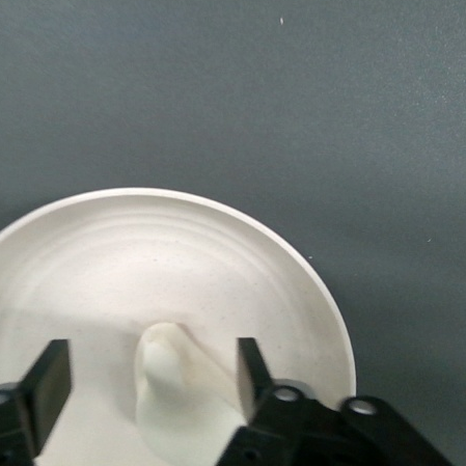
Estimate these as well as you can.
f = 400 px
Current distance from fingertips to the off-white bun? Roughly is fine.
About 34 mm.
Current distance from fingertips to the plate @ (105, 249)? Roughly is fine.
About 62 mm.
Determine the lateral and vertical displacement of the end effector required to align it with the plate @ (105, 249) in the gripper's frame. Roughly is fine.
Left: 25 mm, up: 46 mm.
